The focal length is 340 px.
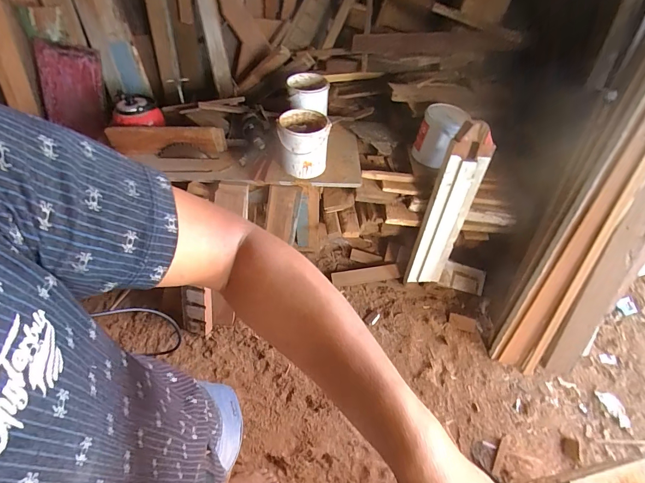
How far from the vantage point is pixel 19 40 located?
1444 millimetres

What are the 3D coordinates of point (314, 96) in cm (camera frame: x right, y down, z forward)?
(-3.2, -58.4, 135.6)

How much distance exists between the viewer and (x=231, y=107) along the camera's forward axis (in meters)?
1.47

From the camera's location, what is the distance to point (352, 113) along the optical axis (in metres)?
1.68

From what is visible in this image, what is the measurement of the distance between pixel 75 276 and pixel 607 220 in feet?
4.67

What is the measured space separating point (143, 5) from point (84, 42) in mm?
324

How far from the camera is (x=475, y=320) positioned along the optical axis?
152.6 cm

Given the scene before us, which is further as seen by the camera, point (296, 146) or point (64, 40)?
point (64, 40)

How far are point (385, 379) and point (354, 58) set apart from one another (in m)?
1.64

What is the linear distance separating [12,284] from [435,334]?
1570mm

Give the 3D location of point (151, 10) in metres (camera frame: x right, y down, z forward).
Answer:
(-0.806, -1.091, 1.559)

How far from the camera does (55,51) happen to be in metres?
1.48

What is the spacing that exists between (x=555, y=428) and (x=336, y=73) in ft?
5.87

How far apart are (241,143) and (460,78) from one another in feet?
3.17

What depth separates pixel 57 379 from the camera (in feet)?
0.63

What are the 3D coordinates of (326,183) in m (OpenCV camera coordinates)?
(0.013, -0.226, 1.307)

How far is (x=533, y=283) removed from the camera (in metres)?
1.33

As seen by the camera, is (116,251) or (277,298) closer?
(116,251)

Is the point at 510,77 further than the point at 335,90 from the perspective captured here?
No

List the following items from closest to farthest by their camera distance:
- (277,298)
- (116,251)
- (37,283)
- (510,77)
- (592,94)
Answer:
1. (37,283)
2. (116,251)
3. (277,298)
4. (592,94)
5. (510,77)

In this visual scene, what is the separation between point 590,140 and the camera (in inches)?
44.87

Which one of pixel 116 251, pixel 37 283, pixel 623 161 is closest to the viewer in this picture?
pixel 37 283

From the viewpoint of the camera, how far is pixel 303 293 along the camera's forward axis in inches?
11.14
